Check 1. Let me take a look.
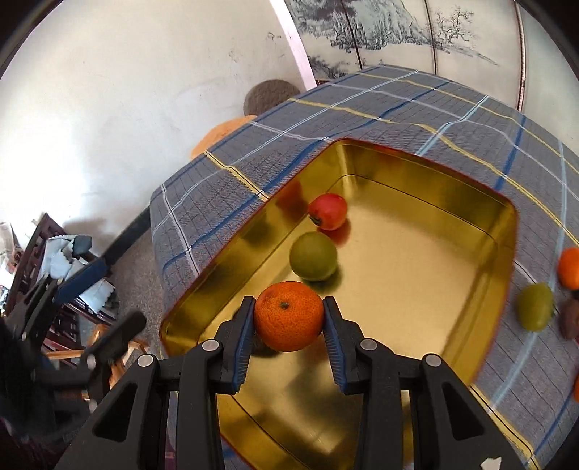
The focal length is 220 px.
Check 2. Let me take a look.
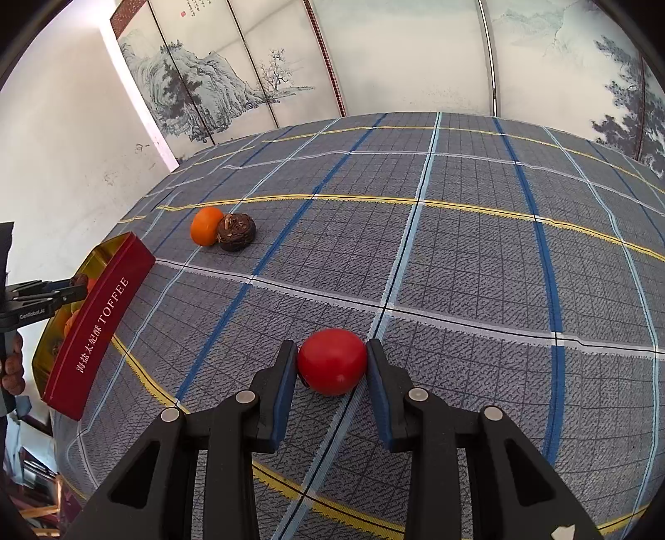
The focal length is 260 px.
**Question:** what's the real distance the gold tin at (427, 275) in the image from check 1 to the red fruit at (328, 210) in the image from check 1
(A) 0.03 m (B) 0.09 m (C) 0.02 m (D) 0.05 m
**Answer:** (B) 0.09 m

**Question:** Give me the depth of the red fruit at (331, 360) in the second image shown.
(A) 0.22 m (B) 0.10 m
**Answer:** (B) 0.10 m

